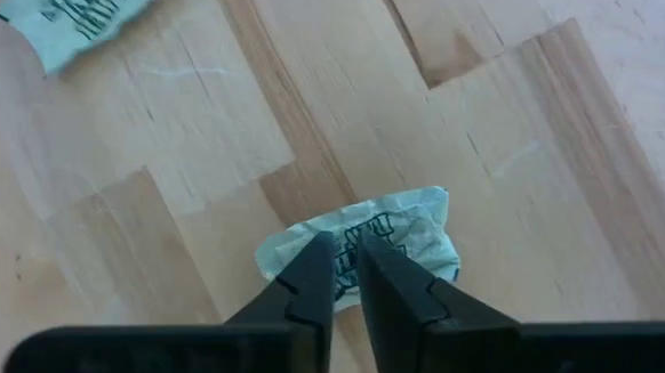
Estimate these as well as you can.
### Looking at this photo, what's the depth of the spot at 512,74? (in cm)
11 centimeters

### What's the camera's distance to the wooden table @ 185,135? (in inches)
4 inches

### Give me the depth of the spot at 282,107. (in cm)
11 centimeters

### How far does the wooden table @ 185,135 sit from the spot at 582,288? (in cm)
12 centimeters

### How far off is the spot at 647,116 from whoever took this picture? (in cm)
10 centimeters

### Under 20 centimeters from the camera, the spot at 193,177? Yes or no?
Yes

